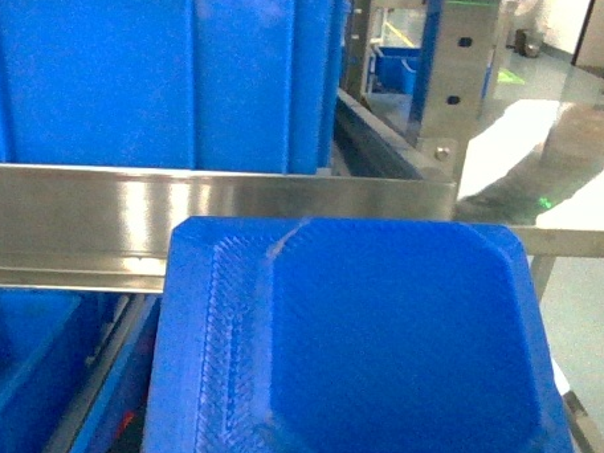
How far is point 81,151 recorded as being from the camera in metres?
0.381

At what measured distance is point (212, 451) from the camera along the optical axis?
0.064m

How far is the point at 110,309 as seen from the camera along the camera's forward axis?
1.190 m

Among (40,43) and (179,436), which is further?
(40,43)

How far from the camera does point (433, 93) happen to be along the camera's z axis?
500 mm

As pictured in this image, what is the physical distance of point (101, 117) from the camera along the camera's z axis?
1.219 feet

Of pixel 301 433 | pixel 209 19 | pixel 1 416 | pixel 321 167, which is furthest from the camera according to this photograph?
pixel 1 416

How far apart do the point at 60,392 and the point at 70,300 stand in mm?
179

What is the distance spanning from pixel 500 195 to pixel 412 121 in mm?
272

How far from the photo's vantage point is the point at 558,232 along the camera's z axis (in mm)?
672

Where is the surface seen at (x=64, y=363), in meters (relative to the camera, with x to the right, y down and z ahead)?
(-0.424, 0.245, 0.922)

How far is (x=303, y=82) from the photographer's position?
37.2 centimetres

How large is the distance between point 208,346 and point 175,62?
32.5 centimetres

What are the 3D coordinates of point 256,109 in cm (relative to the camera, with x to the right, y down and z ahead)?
(-3.2, -8.0, 37.4)

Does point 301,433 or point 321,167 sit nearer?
point 301,433

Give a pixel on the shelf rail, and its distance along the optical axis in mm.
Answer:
(41, 215), 380 mm

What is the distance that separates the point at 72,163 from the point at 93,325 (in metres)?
0.788

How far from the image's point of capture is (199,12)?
13.78 inches
